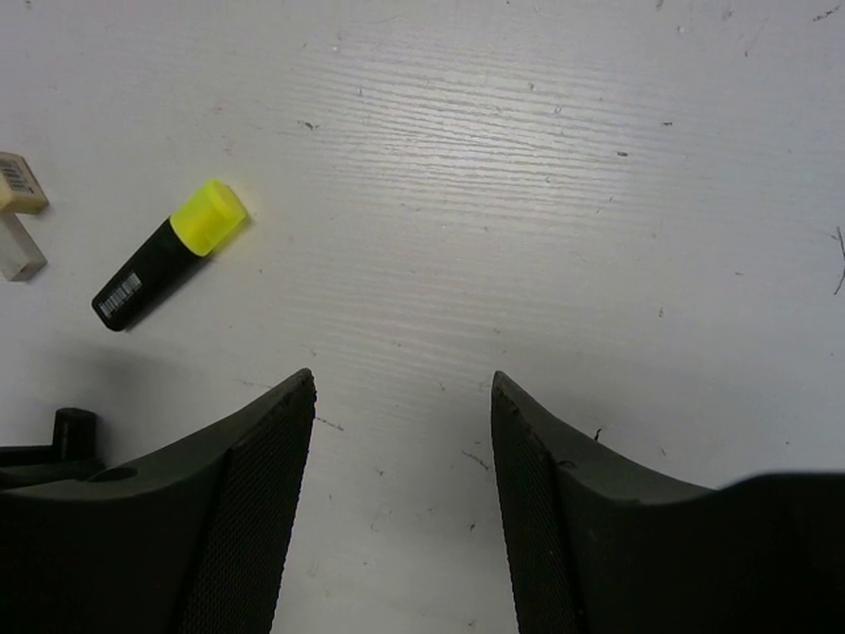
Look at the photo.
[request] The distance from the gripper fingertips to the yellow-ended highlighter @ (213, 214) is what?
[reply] 6.4 in in a straight line.
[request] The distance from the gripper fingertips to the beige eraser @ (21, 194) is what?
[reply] 10.5 in in a straight line.
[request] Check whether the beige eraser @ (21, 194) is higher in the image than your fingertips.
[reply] Yes.
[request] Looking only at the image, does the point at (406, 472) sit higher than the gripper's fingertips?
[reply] No.
